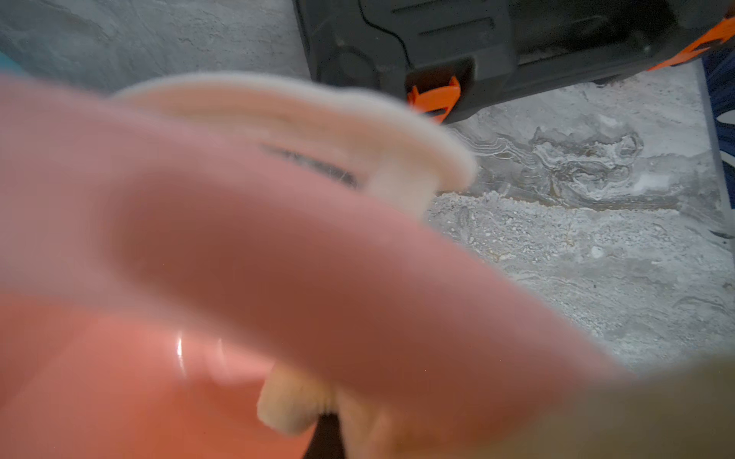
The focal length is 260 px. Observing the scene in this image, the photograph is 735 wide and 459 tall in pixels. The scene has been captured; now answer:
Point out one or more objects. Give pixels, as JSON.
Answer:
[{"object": "cloth", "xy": [290, 404]}]

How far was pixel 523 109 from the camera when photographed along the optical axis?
0.757 ft

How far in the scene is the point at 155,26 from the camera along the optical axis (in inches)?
8.86

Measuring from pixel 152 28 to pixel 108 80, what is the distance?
0.057 m

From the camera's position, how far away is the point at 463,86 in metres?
0.169

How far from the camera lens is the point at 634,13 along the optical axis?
191 mm

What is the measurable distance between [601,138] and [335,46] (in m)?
0.249

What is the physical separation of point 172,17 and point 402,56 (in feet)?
0.722

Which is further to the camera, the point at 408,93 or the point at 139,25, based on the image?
the point at 139,25

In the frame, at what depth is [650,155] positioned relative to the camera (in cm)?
23.3

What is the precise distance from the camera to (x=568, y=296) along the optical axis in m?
0.219

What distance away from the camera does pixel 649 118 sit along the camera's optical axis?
0.235 m

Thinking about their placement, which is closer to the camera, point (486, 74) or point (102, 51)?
point (486, 74)

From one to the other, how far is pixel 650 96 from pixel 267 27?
0.355m

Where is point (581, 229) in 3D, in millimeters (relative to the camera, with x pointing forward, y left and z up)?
(225, -197, -3)

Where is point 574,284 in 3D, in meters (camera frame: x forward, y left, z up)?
(0.221, -0.188, -0.048)

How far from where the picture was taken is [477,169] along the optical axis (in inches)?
8.84
